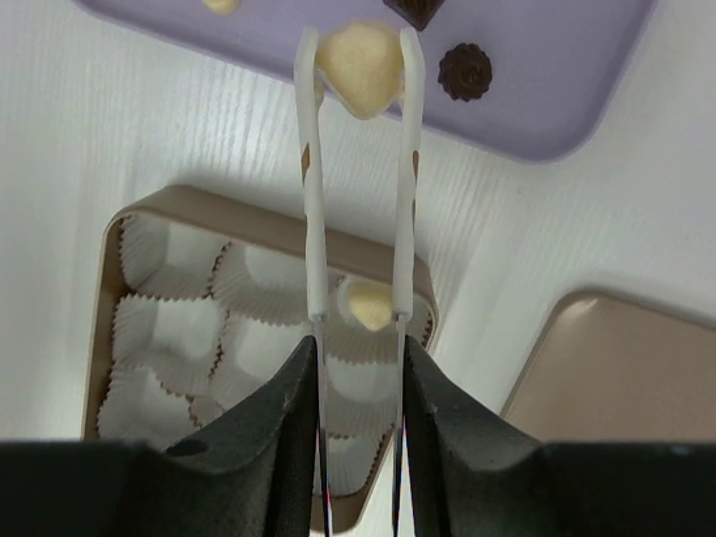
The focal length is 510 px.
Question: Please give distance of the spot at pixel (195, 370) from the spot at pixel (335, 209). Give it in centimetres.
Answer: Approximately 14.3 cm.

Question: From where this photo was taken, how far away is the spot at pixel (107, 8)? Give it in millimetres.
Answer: Approximately 279 mm.

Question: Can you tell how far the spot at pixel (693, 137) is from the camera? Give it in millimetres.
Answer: Approximately 288 mm.

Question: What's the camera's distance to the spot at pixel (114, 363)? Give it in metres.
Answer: Approximately 0.334 m.

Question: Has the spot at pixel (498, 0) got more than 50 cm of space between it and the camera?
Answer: No.

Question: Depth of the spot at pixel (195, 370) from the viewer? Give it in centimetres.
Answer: Approximately 34.3 cm.

